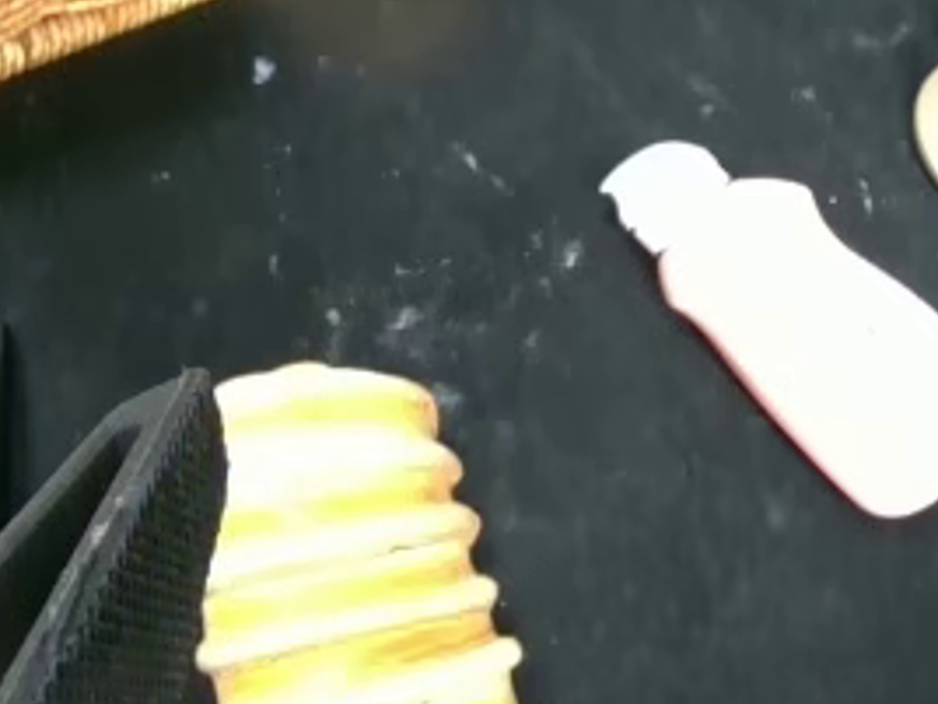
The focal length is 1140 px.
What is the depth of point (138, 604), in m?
0.10
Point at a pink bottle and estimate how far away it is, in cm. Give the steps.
Pixel: (869, 380)
Edges: (737, 374), (856, 255)
Apparent span = √((856 − 737)² + (374 − 255)²) = 168 px
Real span ≈ 4.6 cm
Distance from the camera = focal length × real span ÷ apparent span = 1140 × 4.6 ÷ 168 = 31.2 cm
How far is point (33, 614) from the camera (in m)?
0.09
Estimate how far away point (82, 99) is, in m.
0.27
